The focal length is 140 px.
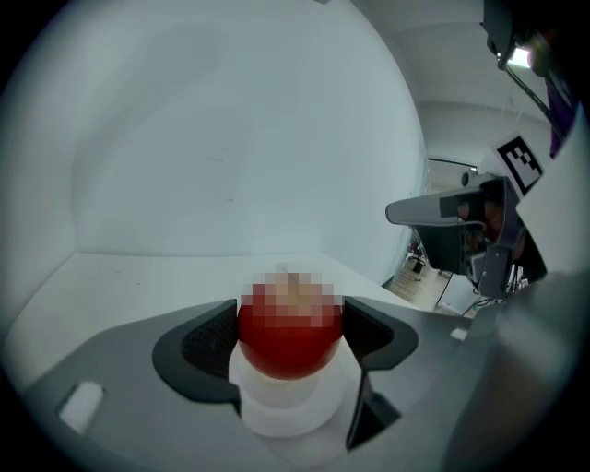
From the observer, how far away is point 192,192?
266 millimetres

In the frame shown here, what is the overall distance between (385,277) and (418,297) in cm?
103.9

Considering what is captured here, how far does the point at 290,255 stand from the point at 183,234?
327 mm

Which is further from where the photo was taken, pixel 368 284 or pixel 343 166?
pixel 343 166

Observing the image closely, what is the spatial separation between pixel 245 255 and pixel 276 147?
31.9cm

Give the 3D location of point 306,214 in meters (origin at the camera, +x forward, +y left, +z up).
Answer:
(0.483, -0.042, 0.073)

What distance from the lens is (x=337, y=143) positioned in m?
0.455

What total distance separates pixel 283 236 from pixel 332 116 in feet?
1.529

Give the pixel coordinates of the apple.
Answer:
(289, 326)

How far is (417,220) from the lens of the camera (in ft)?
0.383

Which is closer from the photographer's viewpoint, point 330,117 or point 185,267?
point 185,267

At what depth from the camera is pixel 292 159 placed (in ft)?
1.256

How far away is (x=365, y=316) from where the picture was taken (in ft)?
0.194

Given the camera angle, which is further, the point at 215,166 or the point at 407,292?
the point at 407,292

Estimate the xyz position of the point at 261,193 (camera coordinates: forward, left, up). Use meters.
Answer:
(0.366, 0.091, 0.115)

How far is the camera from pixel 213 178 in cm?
28.4

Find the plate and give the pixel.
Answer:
(286, 406)

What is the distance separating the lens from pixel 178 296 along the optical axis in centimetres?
18.5

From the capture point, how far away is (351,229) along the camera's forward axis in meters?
0.685
